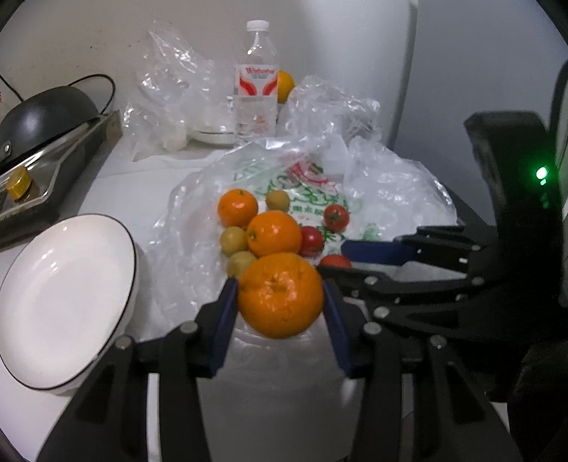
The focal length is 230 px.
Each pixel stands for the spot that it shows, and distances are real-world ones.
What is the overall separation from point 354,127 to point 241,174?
169 millimetres

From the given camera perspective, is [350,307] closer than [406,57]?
Yes

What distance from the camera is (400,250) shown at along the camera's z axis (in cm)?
15.0

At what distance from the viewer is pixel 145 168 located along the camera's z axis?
31.5cm

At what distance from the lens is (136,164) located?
32.5 cm

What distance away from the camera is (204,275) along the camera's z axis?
0.508 ft

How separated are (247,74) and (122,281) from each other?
0.914ft

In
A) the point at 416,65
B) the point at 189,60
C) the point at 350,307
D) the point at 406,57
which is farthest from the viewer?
the point at 406,57

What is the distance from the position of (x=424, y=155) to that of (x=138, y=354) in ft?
2.301

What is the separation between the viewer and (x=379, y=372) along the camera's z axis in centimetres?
5.5

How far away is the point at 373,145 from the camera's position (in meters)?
0.289

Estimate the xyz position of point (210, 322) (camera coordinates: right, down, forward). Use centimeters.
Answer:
(-2.9, 3.6, 8.2)

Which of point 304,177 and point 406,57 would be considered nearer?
point 304,177

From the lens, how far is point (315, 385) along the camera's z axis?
11.8 centimetres

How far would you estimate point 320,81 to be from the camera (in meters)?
0.274

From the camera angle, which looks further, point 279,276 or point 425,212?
point 425,212

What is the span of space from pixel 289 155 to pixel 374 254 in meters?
0.152

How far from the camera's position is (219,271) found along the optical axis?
168 millimetres

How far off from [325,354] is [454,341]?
8.9cm

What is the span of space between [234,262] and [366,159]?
0.229 m

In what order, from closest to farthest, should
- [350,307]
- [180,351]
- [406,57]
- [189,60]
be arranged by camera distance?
[180,351]
[350,307]
[189,60]
[406,57]

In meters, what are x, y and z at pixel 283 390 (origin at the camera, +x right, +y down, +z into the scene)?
(0.000, 0.098, 0.115)

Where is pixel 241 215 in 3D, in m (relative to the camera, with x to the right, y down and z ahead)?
(-0.038, -0.014, 0.205)
